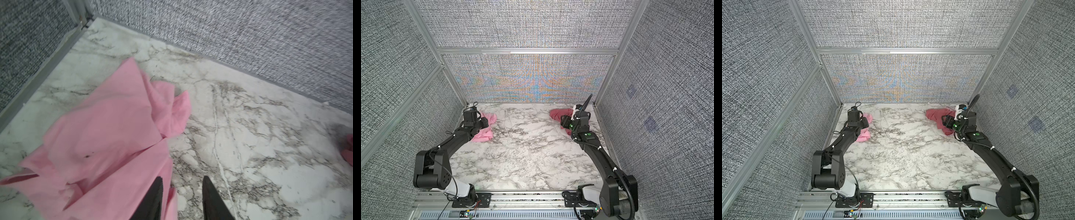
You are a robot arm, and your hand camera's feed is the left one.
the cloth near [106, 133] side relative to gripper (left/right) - left
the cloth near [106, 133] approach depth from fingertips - 2.5 in
